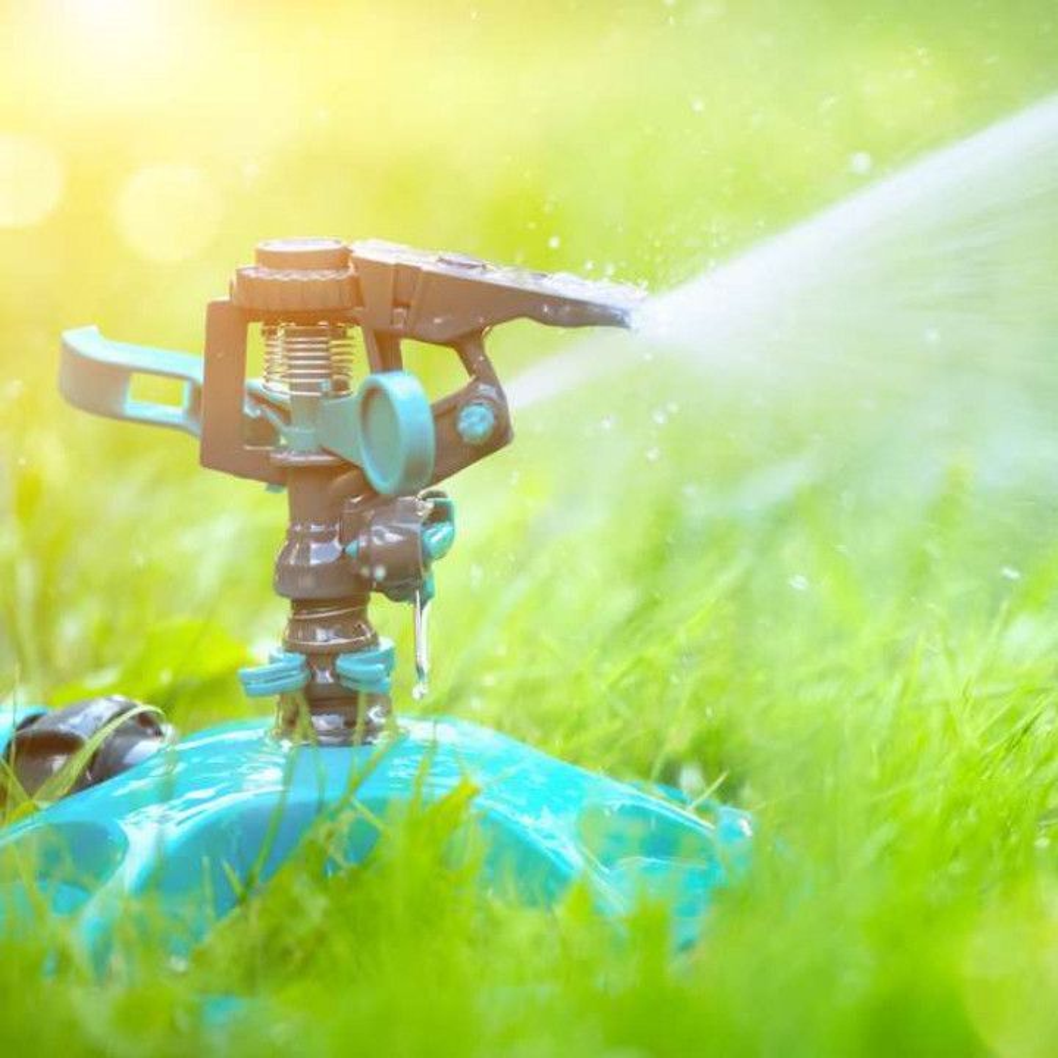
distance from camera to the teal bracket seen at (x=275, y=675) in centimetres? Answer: 76.6cm
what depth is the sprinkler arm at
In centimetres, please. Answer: 75.4cm
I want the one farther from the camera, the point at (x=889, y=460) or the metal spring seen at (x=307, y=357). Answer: the point at (x=889, y=460)
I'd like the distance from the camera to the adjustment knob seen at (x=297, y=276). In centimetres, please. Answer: 75.3cm
